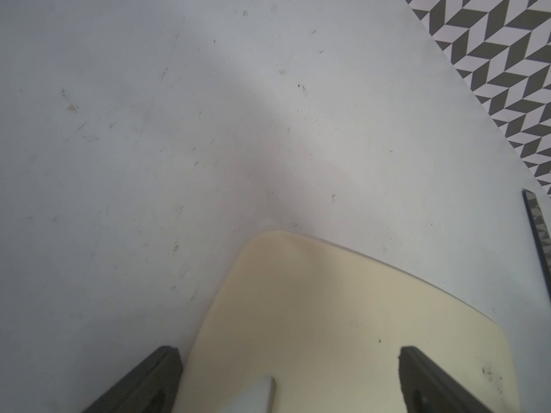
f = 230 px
How far off is the board located at x=337, y=304 from whoever took this picture (centimetres)? Round it. Write numbers in words.
Answer:
fourteen centimetres
how far away is the point at x=319, y=159 from the board located at x=337, y=304
Answer in centimetres. Round it. Write numbers in words.
Answer:
nine centimetres
Judge whether the point at x=19, y=52 lies more than 20 centimetres away from the camera.
Answer:
no
